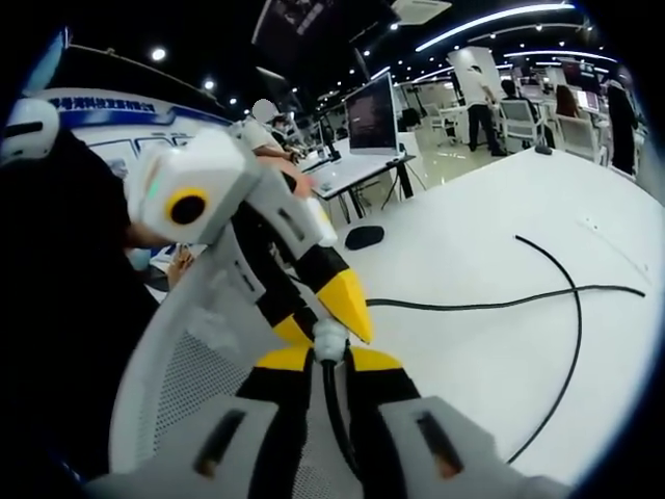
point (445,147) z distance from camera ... 12 feet.
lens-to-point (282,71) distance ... 11 feet.
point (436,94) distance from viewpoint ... 12 feet.
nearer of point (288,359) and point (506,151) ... Point (288,359).
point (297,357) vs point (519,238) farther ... Point (519,238).
